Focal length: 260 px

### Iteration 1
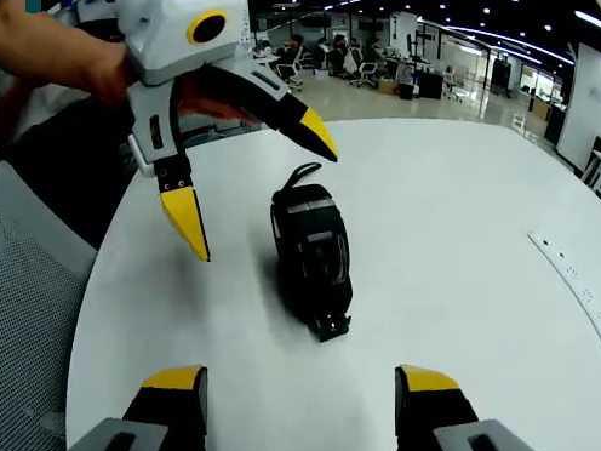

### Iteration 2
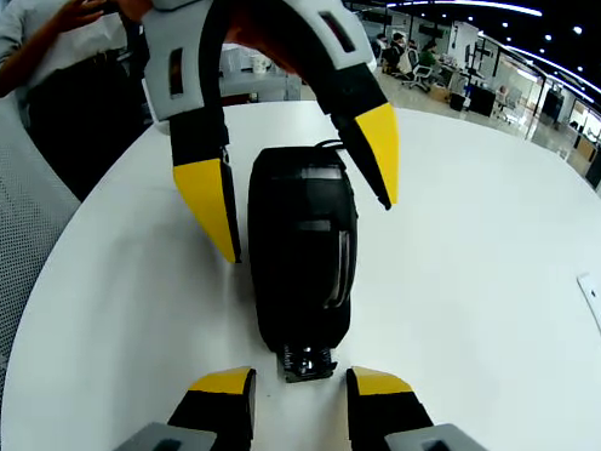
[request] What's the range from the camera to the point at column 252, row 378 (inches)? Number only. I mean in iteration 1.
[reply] 6.2
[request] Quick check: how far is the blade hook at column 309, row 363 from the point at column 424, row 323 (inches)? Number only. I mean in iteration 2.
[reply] 3.2
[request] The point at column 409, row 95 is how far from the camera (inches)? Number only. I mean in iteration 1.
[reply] 159.5
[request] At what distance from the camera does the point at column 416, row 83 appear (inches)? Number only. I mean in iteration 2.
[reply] 170.9
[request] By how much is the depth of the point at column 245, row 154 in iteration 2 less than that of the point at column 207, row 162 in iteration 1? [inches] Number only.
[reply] 5.5
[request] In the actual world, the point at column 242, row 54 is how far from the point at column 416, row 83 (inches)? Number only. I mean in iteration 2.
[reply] 190.6
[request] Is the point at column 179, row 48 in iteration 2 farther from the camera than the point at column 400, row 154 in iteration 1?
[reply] No.
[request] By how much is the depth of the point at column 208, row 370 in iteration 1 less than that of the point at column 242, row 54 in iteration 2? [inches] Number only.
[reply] 29.9
